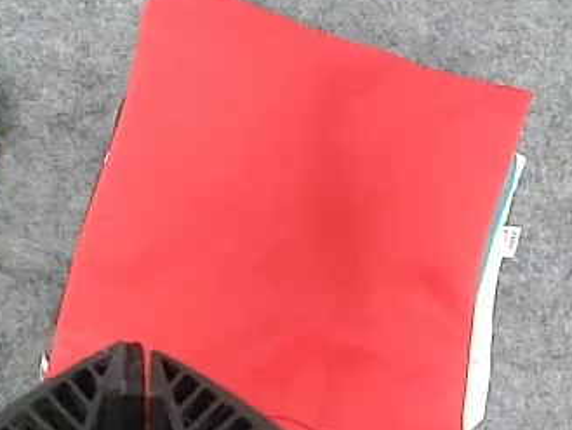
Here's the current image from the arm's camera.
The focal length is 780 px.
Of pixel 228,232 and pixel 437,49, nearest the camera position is pixel 228,232.
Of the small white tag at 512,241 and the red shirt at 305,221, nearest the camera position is the red shirt.
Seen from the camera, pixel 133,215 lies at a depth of 266 millimeters.
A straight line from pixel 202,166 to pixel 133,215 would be 30 millimeters long.
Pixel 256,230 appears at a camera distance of 279 millimeters.
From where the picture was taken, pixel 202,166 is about 276 millimeters away.
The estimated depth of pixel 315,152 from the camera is 291 millimeters.
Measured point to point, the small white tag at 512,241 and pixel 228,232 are 146 millimeters apart.
